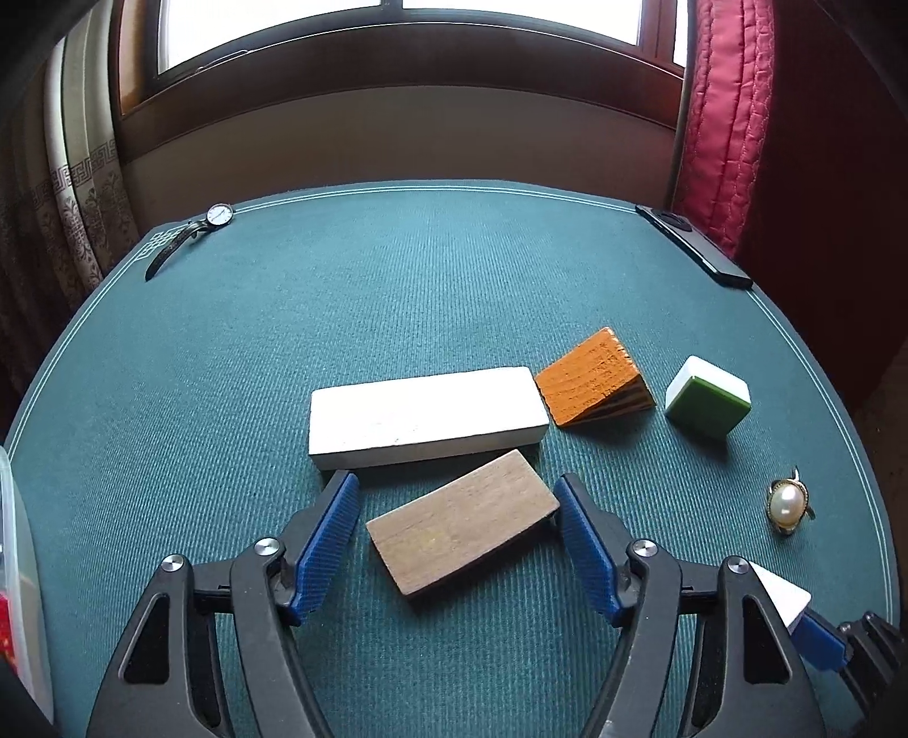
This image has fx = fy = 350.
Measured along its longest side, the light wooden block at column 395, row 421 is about 90mm.
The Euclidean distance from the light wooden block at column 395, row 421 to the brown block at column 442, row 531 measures 44mm.
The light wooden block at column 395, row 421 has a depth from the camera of 126mm.
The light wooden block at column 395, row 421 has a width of 32mm.
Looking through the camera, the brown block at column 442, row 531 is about 103mm away.
